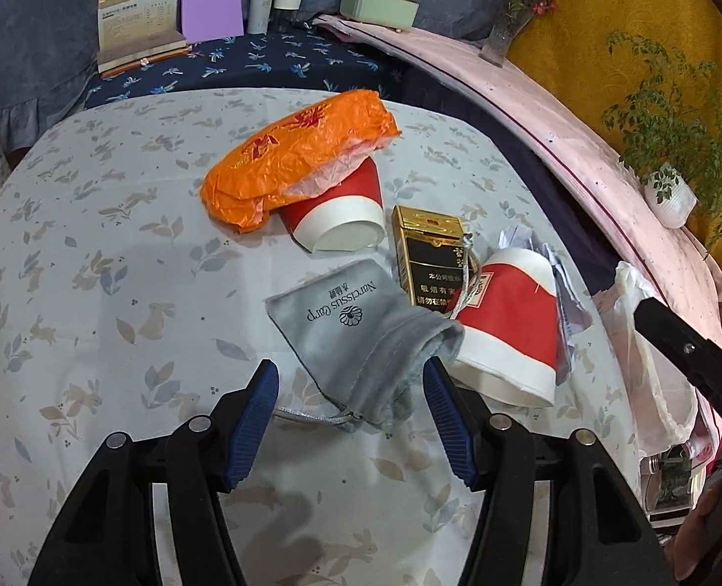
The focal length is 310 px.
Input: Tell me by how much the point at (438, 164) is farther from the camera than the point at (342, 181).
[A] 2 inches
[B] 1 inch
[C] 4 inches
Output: [C]
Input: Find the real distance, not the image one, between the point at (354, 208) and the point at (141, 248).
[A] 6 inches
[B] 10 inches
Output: [A]
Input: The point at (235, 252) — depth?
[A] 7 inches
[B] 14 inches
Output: [A]
